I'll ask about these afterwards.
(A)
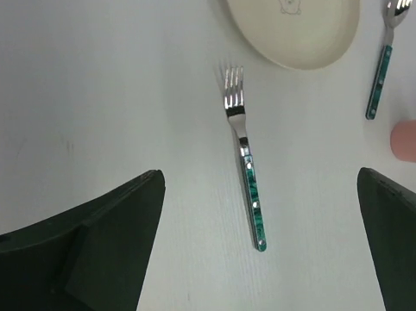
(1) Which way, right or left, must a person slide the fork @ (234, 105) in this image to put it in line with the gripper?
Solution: right
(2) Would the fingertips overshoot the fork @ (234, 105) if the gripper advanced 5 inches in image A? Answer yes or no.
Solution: no
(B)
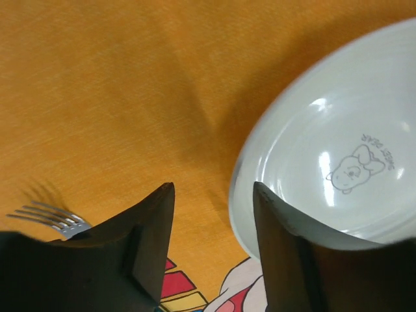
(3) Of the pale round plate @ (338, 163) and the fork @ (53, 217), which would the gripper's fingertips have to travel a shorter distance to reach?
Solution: pale round plate
